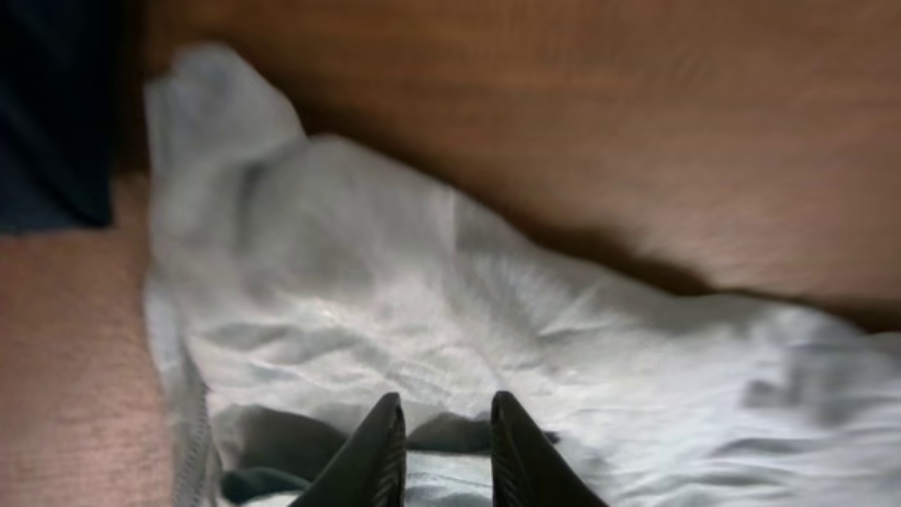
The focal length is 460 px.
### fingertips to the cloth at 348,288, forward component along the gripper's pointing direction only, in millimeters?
about 31 mm

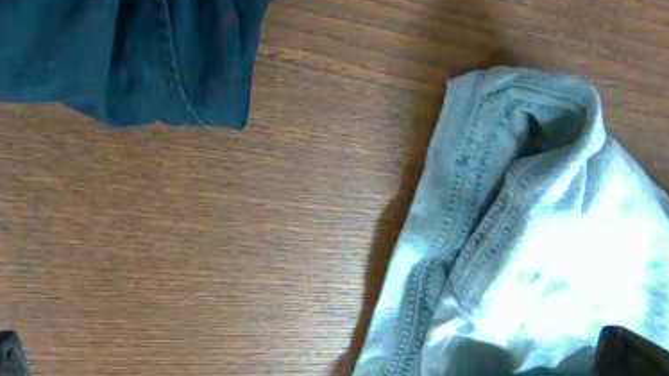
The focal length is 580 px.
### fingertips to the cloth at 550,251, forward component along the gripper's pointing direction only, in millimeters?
about 84 mm

